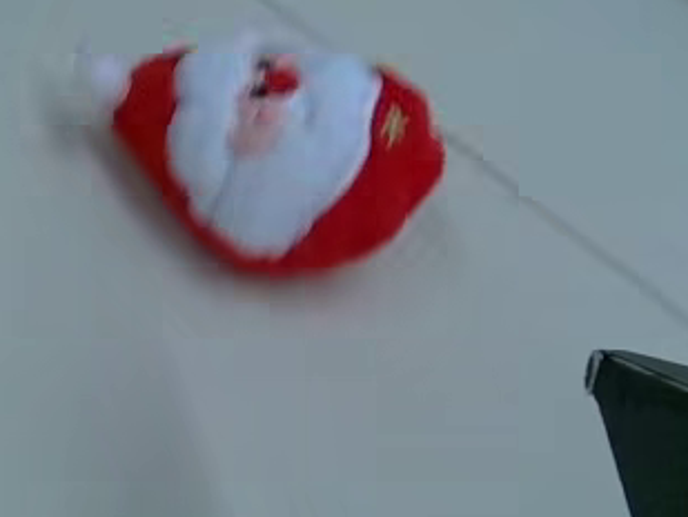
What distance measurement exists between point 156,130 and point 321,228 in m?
0.05

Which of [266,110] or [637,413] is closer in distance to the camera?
[637,413]

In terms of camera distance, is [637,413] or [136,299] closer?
[637,413]

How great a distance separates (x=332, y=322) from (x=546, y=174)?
4.81 inches

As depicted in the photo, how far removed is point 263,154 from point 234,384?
0.184 ft

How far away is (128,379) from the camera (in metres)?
0.19

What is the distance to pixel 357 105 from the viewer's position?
0.742 ft

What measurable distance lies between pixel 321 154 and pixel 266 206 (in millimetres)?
20

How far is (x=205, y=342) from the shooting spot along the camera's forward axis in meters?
0.21

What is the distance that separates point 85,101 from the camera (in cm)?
25.1

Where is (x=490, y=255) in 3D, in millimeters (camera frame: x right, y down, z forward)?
(44, -1, 275)

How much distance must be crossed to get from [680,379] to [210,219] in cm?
14.2

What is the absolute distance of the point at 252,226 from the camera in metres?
0.21

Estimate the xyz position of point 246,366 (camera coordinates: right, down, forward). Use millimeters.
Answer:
(-24, 26, 213)

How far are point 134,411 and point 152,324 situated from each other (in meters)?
0.03

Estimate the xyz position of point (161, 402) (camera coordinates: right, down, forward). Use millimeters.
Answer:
(-41, 32, 194)

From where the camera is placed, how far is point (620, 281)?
294 millimetres

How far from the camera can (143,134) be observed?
226 mm

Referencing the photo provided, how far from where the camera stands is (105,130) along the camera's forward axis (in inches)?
9.85

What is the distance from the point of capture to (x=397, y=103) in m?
0.23
